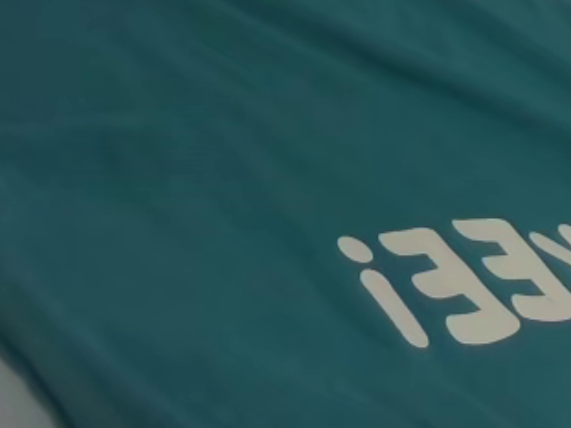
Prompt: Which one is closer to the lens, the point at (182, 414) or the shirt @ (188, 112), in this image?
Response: The point at (182, 414) is in front.

